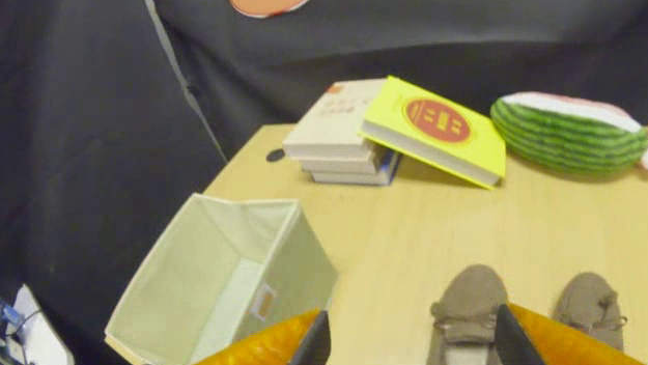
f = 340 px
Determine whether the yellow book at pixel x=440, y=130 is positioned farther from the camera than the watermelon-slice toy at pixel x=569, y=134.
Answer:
yes
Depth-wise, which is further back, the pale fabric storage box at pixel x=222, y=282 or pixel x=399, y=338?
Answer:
the pale fabric storage box at pixel x=222, y=282
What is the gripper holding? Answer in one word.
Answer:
Nothing
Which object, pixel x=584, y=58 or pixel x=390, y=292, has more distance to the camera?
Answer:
pixel x=584, y=58
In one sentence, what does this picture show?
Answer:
It shows a robot gripper's view of a light wooden table holding books, an open storage box, a pair of shoes and a watermelon-like object.
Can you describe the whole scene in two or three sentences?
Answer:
A pale wooden table stands in front of dark fabric, with an open cream storage box on the left and a pair of brownish-grey shoes near the front. Towards the back are some stacked books, a bright yellow book leaning against them, and a green striped object that looks like a watermelon. The orange and black tips of a gripper show at the bottom edge.
